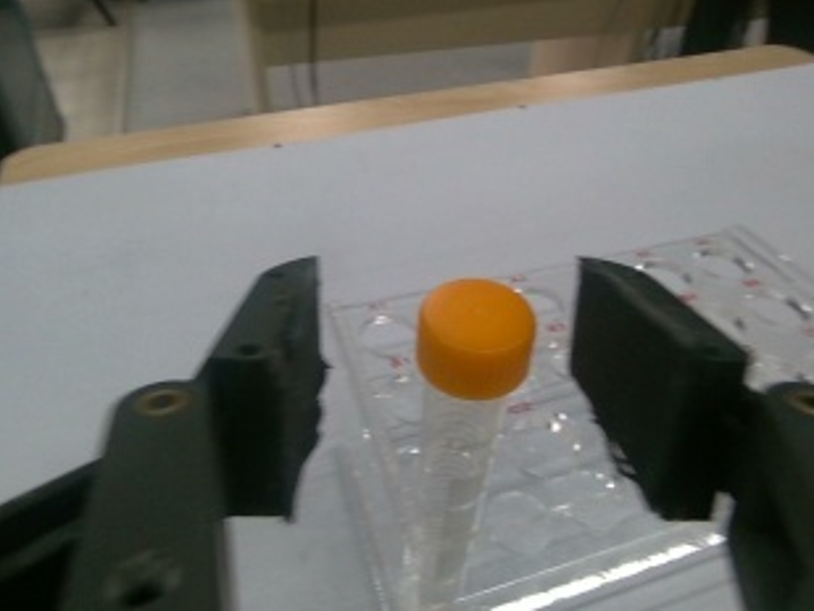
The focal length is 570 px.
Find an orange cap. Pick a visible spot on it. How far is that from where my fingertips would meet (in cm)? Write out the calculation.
Where the fingertips would meet: at (440, 305), depth ≈ 11.2 cm
Orange cap: at (478, 325), depth ≈ 9.9 cm
Forward = object depth − fingertip depth = 9.9 − 11.2 = -1.3 cm
Right of the fingertips ≈ 0.5 cm
Down from the fingertips ≈ 0.3 cm
Total distance = √(forward² + right² + down²) = √((-1.3)² + 0.5² + 0.3²) = 1.4 cm
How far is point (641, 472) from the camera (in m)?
0.082
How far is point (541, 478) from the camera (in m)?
0.131
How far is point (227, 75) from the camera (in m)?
2.450
